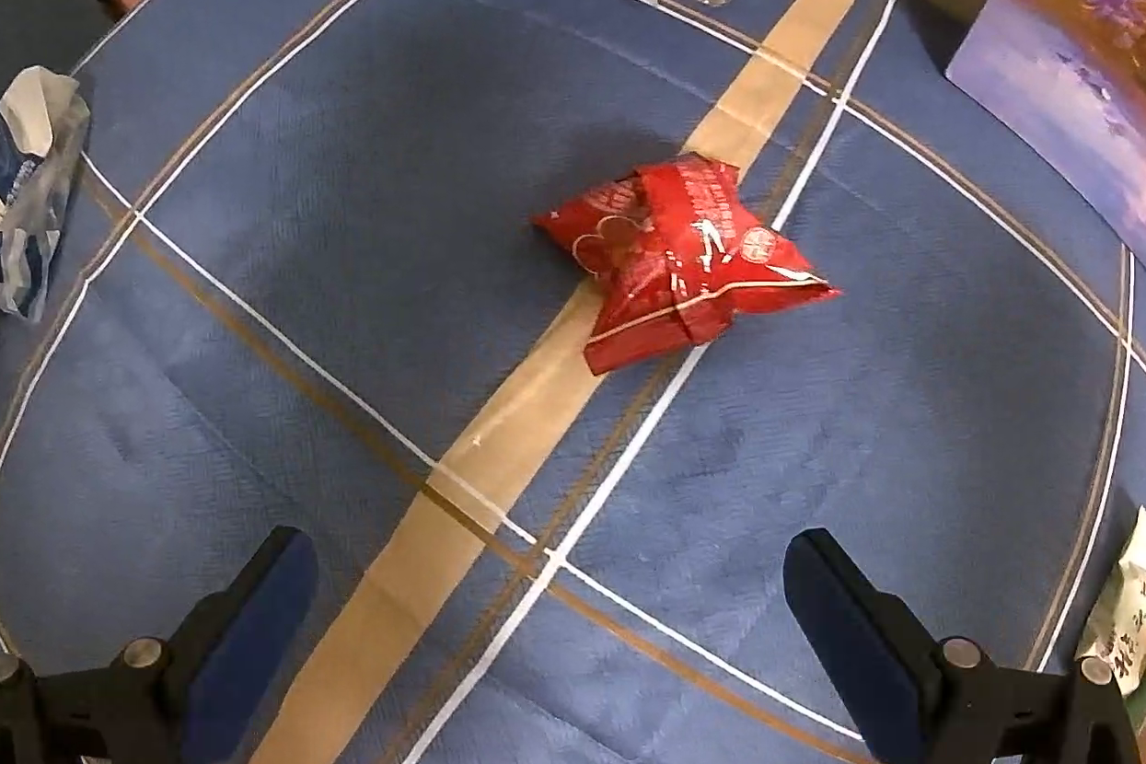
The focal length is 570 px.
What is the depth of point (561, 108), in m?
0.208
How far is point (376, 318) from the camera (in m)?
0.185
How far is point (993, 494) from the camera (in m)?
0.160
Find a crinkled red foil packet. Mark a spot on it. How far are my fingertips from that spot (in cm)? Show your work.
Where the fingertips would meet: pixel (547, 517), depth ≈ 13.1 cm
Crinkled red foil packet: pixel (679, 257), depth ≈ 13.8 cm
Ahead = object depth − fingertip depth = 13.8 − 13.1 = 0.7 cm
Right of the fingertips ≈ 3.3 cm
Down from the fingertips ≈ -6.3 cm
Distance = √(ahead² + right² + down²) = √(0.7² + 3.3² + (-6.3)²) = 7.1 cm
